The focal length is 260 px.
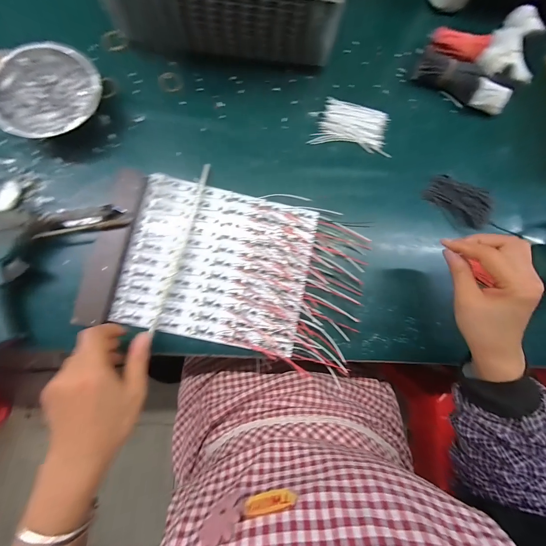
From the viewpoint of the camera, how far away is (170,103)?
36.7 cm

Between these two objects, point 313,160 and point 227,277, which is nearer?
point 227,277

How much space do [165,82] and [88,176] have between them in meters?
0.169

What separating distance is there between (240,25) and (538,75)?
45.3 cm

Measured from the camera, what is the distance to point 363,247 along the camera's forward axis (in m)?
0.360

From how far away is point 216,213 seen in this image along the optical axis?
0.349 m

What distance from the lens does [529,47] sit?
41.4cm

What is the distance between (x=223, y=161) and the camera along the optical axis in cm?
37.5

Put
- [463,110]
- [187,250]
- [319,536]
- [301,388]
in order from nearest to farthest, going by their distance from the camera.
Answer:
[319,536] < [187,250] < [301,388] < [463,110]

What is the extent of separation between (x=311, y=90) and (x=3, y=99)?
402 millimetres

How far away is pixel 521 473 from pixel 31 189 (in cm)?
65.0

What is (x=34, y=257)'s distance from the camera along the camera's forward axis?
308 mm

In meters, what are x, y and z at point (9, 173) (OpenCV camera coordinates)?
(-0.342, -0.129, 0.338)

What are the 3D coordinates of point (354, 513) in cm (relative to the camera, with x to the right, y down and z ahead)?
(5.9, 17.5, 19.0)

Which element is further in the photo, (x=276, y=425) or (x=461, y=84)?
(x=461, y=84)

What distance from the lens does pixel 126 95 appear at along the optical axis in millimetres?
363

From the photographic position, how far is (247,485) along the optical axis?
0.760 ft

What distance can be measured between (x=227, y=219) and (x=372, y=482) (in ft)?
1.022

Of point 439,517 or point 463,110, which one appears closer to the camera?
point 439,517

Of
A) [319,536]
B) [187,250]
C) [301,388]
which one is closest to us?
[319,536]

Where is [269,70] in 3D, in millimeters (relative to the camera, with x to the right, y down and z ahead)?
(-6, -305, 393)

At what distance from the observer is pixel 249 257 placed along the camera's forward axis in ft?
1.110

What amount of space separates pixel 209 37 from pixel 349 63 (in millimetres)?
213
